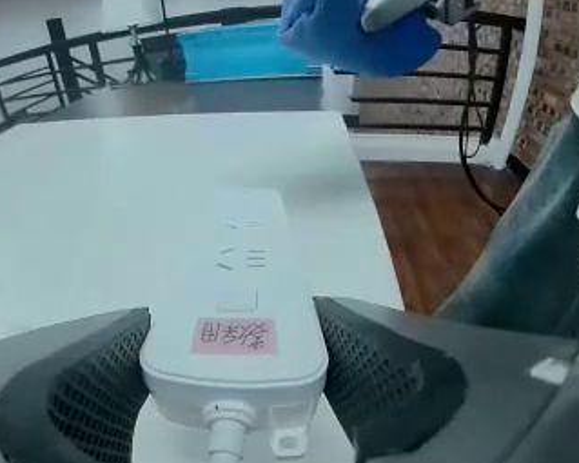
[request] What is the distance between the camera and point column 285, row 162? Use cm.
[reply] 32 cm
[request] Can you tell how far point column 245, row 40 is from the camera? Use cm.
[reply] 60 cm
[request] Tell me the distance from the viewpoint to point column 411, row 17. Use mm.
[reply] 179 mm
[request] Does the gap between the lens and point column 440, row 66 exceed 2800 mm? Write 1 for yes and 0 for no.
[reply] 0
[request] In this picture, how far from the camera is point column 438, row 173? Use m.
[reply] 1.69 m
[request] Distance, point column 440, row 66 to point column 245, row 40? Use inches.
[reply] 65 in
